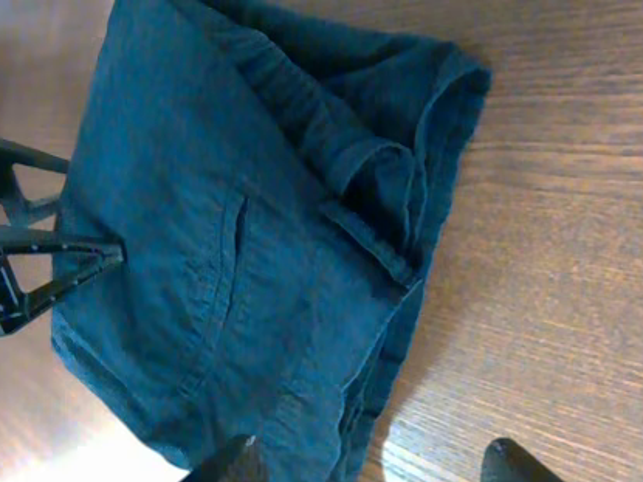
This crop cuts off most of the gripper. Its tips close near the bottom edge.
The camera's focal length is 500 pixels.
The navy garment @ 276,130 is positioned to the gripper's left.
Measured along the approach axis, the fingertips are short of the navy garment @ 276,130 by 0.19 metres.
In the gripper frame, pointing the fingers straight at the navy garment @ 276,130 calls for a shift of 0.05 metres left and 0.03 metres up.
